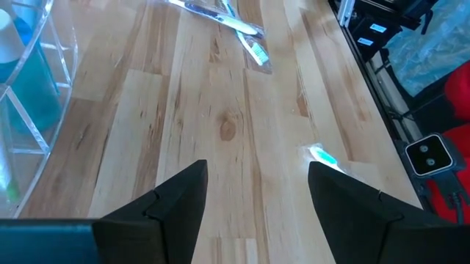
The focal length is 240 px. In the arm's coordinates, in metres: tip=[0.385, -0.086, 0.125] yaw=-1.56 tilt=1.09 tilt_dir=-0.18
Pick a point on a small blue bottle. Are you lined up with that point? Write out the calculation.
Small blue bottle: at (33, 85)
Spot straight below the gripper: (202, 241)
Error right in the image ≈ -0.140 m
Error up in the image ≈ 0.075 m
Image right, in the arm's axes = (cos(yaw), sin(yaw)) = (cos(-1.56), sin(-1.56)) = (0.011, -1.000)
Image up, in the arm's axes = (-sin(yaw), cos(yaw)) = (1.000, 0.011)
Move = error right × image right + error up × image up = -0.140 × (0.011, -1.000) + 0.075 × (1.000, 0.011) = (0.073, 0.141) m
Target = tip + move = (0.385, -0.086) + (0.073, 0.141) = (0.458, 0.055) m
Length of the move = √(0.073² + 0.141²) = 0.159 m
Lined up (within 0.02 m)? 0.159 ≥ 0.02, so no
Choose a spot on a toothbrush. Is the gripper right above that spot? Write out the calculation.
Toothbrush: at (222, 18)
Spot straight below the gripper: (202, 241)
Error right in the image ≈ -0.011 m, after correcting for the viewing angle (in raw pixels, the point is right of the landing spot)
Error up in the image ≈ 0.286 m
Image right, in the arm's axes = (cos(yaw), sin(yaw)) = (cos(-1.56), sin(-1.56)) = (0.011, -1.000)
Image up, in the arm's axes = (-sin(yaw), cos(yaw)) = (1.000, 0.011)
Move = error right × image right + error up × image up = -0.011 × (0.011, -1.000) + 0.286 × (1.000, 0.011) = (0.286, 0.014) m
Target = tip + move = (0.385, -0.086) + (0.286, 0.014) = (0.671, -0.072) m
Length of the move = √(0.286² + 0.014²) = 0.286 m
Lined up (within 0.02 m)? 0.286 ≥ 0.02, so no
